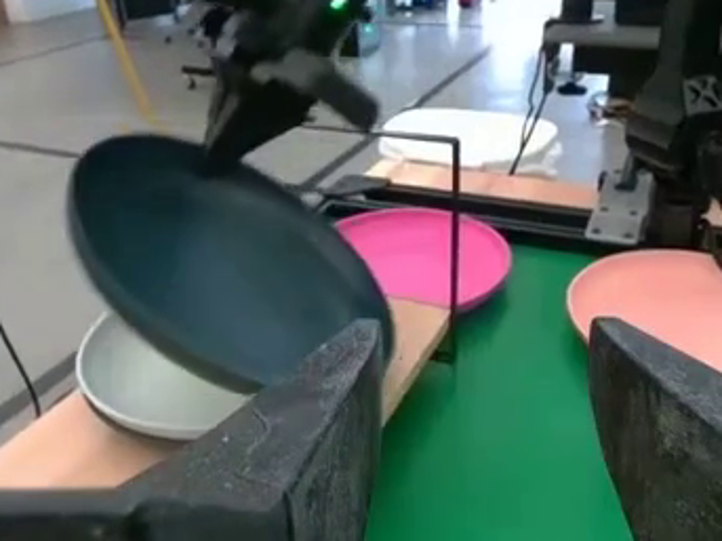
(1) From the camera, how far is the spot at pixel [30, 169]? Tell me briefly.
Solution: 3.35 m or so.
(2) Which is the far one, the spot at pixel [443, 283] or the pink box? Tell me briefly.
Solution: I don't see a pink box.
